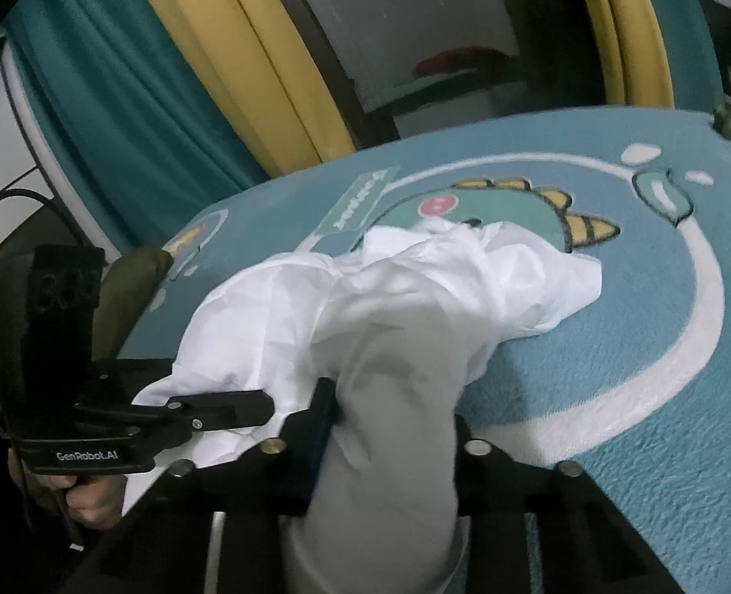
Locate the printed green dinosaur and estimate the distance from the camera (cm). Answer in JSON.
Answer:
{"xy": [523, 212], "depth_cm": 20.6}

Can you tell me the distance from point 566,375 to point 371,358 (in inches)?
3.28

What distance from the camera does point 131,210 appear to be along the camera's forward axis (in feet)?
2.221

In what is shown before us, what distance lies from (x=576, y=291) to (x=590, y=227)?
78 mm

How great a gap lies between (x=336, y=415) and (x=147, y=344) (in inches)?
13.15

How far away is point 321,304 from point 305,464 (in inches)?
3.20

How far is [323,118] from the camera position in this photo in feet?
1.819

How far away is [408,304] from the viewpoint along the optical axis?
11.6 cm

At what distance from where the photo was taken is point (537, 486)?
0.060m

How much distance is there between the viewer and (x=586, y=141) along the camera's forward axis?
0.764 ft

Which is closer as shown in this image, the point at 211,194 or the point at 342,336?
the point at 342,336

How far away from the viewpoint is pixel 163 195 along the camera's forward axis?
0.707 meters

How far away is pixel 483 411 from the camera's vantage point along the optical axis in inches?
4.73

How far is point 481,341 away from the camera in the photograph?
0.380 feet

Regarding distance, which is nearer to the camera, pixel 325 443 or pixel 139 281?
pixel 325 443

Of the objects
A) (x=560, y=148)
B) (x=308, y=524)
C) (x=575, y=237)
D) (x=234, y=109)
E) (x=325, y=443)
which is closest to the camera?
(x=308, y=524)

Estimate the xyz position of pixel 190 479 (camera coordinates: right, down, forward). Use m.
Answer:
(-0.044, 0.045, 0.060)

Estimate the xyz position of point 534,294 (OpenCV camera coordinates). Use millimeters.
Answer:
(70, -1, 118)
